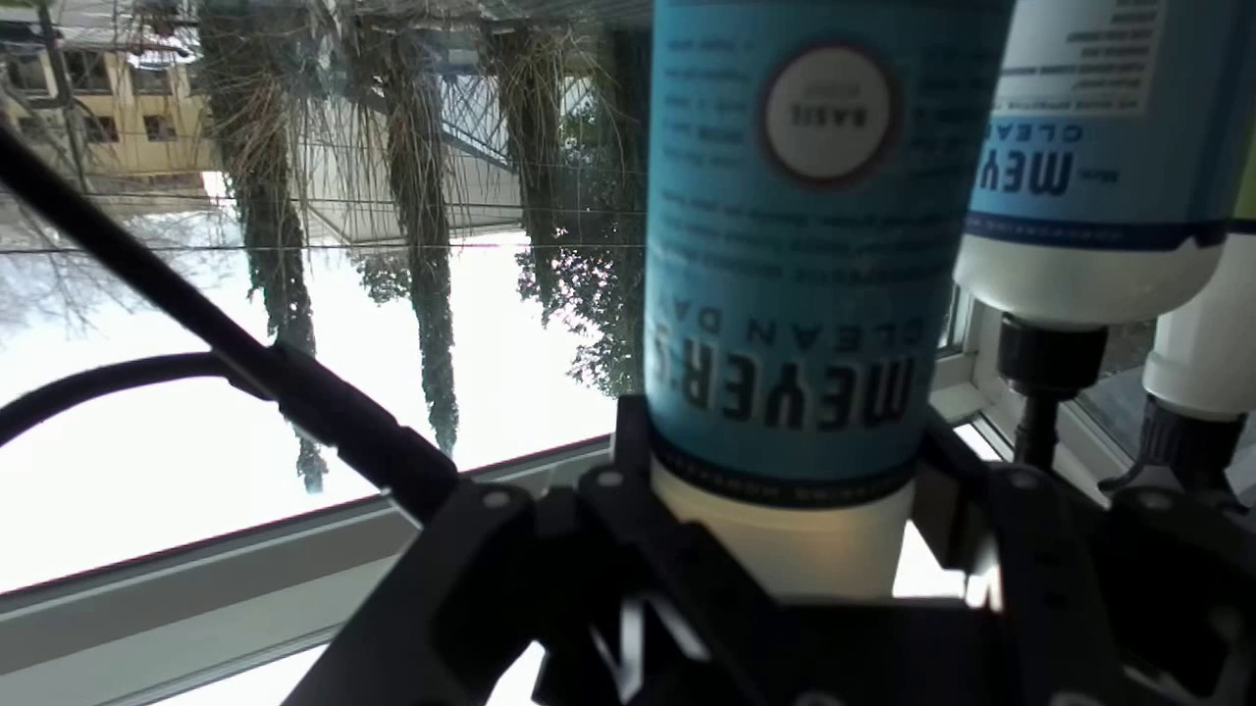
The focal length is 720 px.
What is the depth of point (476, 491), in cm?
11.6
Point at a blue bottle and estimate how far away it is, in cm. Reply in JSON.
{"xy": [1089, 186], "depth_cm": 16.8}
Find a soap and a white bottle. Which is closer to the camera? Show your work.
Soap: pixel (813, 236), depth ≈ 10.9 cm
White bottle: pixel (1207, 344), depth ≈ 27.4 cm
Depths: 10.9 < 27.4
Closer to the camera: soap
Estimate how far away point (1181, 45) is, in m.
0.155
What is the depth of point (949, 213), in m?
0.112
